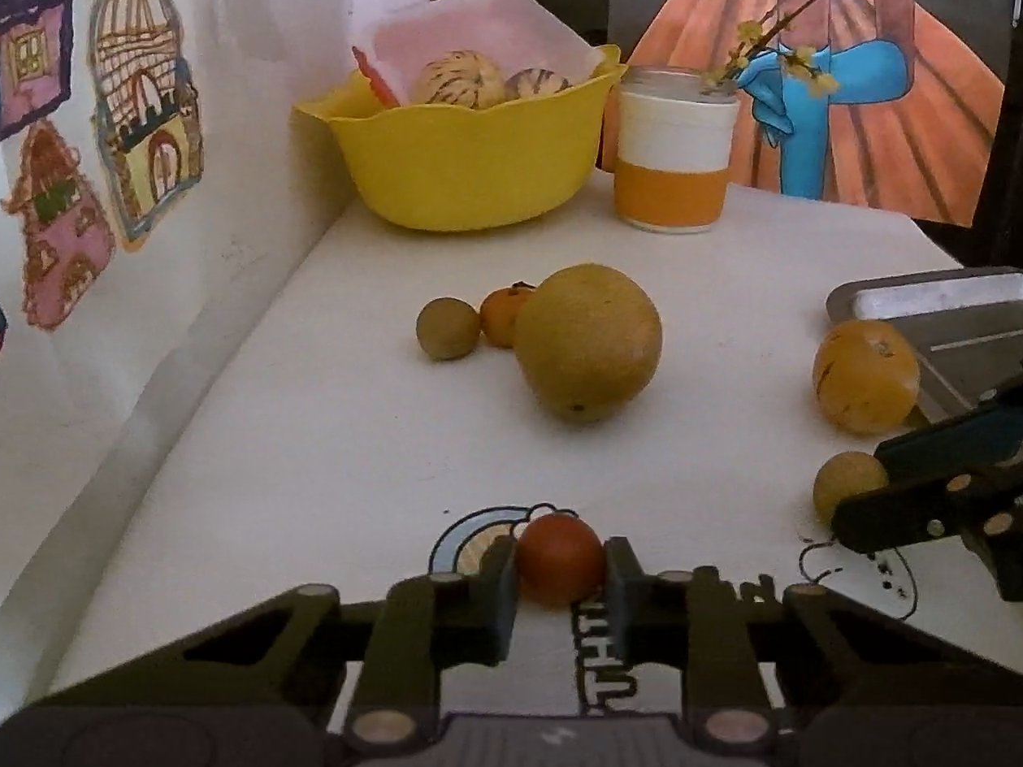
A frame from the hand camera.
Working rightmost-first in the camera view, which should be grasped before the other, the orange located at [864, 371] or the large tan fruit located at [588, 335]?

the orange

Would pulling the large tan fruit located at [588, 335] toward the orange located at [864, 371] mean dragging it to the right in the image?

yes

